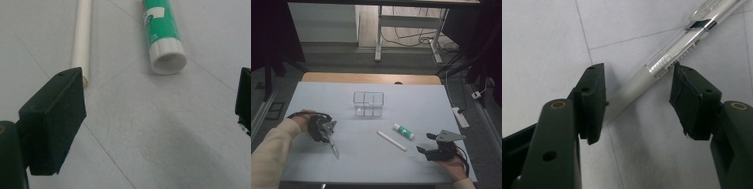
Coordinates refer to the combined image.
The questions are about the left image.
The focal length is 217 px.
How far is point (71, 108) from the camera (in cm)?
8.2
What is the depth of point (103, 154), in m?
0.129
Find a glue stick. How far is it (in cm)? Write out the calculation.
Location: (160, 24)
Edges: (145, 27), (175, 23)
Size in the image = √((175 - 145)² + (27 - 23)²) = 30 px
Physical size ≈ 2.3 cm
Distance from the camera = focal length · physical size / size in the image = 217 · 2.3 / 30 = 16.6 cm
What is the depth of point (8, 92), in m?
0.157
